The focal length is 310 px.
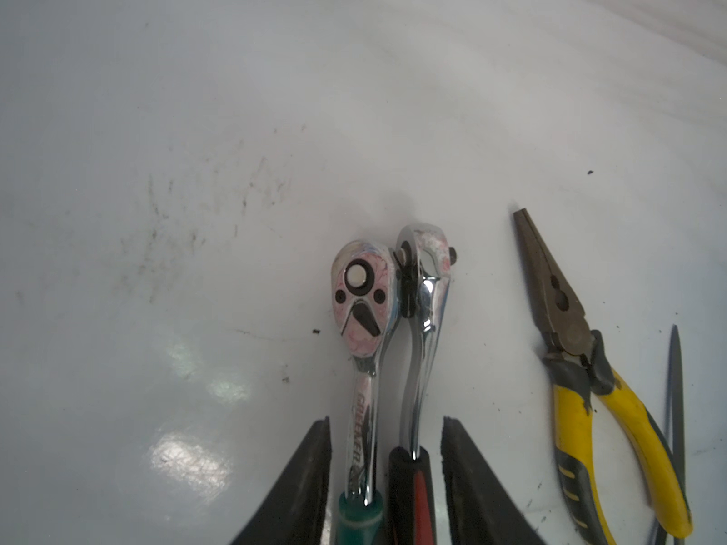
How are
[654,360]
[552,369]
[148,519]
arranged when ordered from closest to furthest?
1. [148,519]
2. [552,369]
3. [654,360]

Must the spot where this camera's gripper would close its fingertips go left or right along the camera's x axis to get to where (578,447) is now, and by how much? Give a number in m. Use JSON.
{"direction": "right", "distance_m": 0.089}

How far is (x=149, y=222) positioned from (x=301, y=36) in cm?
10.0

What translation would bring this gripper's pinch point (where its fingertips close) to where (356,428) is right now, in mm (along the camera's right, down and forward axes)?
(-9, 5, 19)

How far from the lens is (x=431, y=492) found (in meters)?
0.113

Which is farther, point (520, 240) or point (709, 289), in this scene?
point (709, 289)

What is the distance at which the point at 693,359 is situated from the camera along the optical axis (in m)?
0.162

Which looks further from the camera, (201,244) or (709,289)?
(709,289)

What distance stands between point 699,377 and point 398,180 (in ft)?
0.664

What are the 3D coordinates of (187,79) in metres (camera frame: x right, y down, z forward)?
(-0.071, -0.074, 0.130)

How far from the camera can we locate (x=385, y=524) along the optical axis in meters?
0.111

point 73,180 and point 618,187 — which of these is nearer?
point 73,180

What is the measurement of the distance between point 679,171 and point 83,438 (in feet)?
1.049

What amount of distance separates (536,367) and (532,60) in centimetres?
15.7

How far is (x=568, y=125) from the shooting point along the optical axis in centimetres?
16.3

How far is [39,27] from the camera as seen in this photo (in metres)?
0.123

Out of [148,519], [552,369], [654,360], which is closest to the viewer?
[148,519]

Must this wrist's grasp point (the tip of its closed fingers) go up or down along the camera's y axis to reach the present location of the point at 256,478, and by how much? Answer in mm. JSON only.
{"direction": "down", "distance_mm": 23}

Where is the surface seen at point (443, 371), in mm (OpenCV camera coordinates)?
(36, 41, 136)

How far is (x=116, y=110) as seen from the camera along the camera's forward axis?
0.407 feet

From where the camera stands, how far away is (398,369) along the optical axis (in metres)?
0.133

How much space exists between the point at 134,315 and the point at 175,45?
0.337 feet

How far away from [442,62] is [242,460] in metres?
0.190

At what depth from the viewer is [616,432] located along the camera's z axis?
148 mm

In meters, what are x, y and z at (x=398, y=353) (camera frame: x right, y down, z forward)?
(0.016, 0.033, 0.133)

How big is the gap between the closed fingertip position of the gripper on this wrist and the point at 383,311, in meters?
0.039

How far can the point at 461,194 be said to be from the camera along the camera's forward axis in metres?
0.146
